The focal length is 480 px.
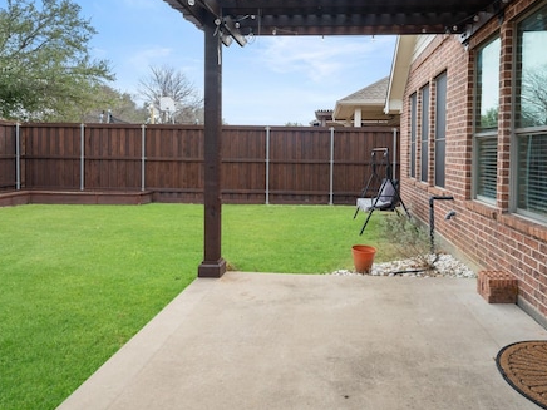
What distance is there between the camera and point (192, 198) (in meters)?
12.3

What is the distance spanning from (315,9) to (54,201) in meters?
9.64

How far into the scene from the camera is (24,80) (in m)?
15.1

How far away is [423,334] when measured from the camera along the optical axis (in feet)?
10.2

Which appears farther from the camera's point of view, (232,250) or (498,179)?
(232,250)

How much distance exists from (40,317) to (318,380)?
7.55 ft

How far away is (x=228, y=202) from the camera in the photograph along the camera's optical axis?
12.2 meters

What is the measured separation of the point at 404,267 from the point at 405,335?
2.15 metres

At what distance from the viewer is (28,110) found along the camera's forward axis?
16496mm

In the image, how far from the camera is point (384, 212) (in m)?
9.95

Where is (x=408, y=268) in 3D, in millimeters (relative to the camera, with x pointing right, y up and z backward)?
(1440, -681, -5081)

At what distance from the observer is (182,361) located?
9.12 ft

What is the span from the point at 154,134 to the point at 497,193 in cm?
982

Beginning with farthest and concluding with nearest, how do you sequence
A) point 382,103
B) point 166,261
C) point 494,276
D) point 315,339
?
point 382,103
point 166,261
point 494,276
point 315,339

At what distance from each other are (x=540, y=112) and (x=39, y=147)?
485 inches

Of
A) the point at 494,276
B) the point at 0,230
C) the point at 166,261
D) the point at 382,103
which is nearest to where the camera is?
the point at 494,276

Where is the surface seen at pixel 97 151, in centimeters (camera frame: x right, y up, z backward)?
(-449, 139, -1265)

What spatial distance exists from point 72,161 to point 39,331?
401 inches

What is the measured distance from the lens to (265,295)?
4.04m

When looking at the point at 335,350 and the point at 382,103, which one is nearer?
the point at 335,350

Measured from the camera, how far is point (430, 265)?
201 inches

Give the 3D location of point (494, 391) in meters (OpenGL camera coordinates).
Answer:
(1.08, -0.91, -2.32)

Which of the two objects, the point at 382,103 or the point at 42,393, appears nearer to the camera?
the point at 42,393
